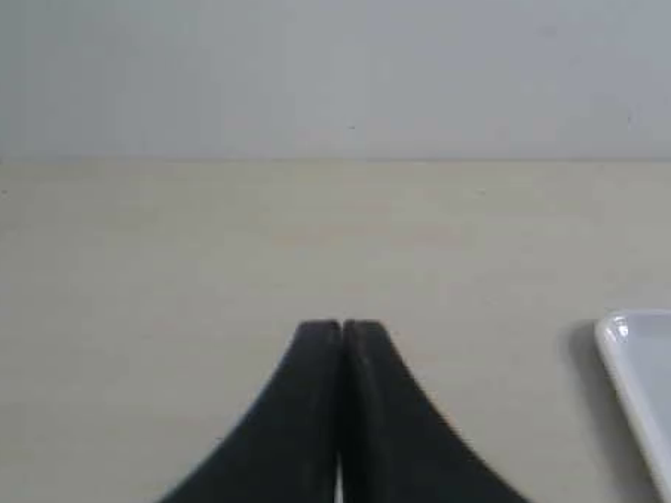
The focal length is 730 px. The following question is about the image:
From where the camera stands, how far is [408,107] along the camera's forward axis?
0.65 m

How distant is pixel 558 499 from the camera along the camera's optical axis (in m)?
0.36

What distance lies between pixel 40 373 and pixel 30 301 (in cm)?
8.1

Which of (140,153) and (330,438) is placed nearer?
(330,438)

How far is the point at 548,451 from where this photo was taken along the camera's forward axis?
381 millimetres

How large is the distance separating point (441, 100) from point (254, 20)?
17.9cm

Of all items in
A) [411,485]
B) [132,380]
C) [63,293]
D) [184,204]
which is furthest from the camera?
[184,204]

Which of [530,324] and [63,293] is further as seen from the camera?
[63,293]

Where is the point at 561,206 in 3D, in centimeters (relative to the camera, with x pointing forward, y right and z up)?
(59.9, 18.6, 3.7)

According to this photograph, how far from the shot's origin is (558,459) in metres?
0.38

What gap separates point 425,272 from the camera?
1.714 feet

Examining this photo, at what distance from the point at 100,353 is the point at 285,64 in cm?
29.9

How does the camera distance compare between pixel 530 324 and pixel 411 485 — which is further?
pixel 530 324

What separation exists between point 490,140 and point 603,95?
104 mm

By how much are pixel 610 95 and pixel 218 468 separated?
636 mm

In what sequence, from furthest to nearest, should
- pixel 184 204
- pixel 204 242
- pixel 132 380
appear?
1. pixel 184 204
2. pixel 204 242
3. pixel 132 380

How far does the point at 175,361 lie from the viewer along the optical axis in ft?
1.47

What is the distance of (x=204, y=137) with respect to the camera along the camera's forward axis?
0.67 metres

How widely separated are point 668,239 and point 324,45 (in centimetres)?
31.5

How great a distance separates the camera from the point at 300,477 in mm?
75

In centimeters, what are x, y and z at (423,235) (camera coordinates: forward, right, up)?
(56.7, 6.9, 1.3)

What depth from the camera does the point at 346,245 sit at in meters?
0.56

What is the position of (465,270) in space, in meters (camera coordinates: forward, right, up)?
(0.523, 0.092, -0.013)
